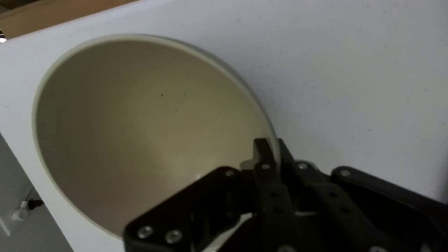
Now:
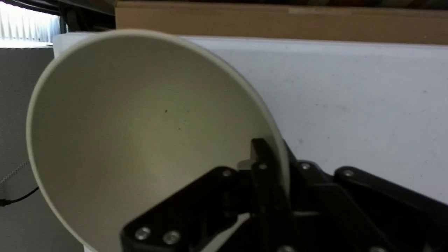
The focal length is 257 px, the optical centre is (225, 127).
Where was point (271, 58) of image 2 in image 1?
[103, 27]
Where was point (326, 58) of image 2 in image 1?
[144, 13]
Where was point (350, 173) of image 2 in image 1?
on the gripper
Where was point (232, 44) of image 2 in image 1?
[71, 24]
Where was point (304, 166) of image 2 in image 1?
on the gripper
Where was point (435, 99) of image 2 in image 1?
[253, 23]
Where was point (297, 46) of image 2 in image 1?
[118, 10]
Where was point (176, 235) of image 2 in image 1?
on the gripper
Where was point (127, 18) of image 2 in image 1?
[8, 25]
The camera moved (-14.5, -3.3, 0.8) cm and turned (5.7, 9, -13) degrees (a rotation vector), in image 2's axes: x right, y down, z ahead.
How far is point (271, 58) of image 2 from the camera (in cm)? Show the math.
Match in image 1: (103, 27)
Lens distortion: small
Without the rotation = (103, 27) rotated by (-5.7, -9, 13) degrees = (81, 18)
Disparity in x = 81 - 271 = -190 px
Pixels from centre = 81 - 225 = -144 px
Depth = (focal length * move right - pixels from centre * move ahead) / disparity = (257 * (-14.5) - (-144) * 0.8) / (-190) = (-3726.5 - (-115.2)) / (-190) = -3611.3 / (-190) = 19.0 cm
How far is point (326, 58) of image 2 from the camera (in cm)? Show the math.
Match in image 1: (144, 13)
Lens distortion: small
Without the rotation = (144, 13) rotated by (-5.7, -9, 13) degrees = (128, 17)
Disparity in x = 128 - 326 = -198 px
Pixels from centre = 128 - 225 = -97 px
Depth = (focal length * move right - pixels from centre * move ahead) / disparity = (257 * (-14.5) - (-97) * 0.8) / (-198) = (-3726.5 - (-77.6)) / (-198) = -3648.9 / (-198) = 18.4 cm
